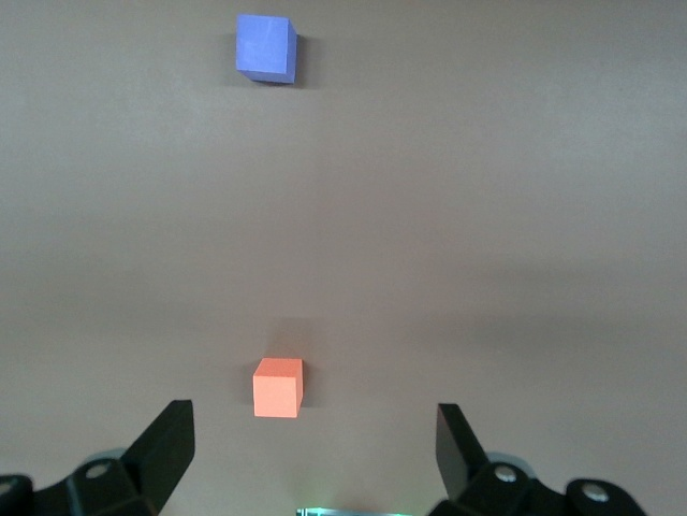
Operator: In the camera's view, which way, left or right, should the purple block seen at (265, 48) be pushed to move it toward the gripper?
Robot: Right.
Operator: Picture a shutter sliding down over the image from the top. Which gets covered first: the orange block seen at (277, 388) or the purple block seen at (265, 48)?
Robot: The purple block.
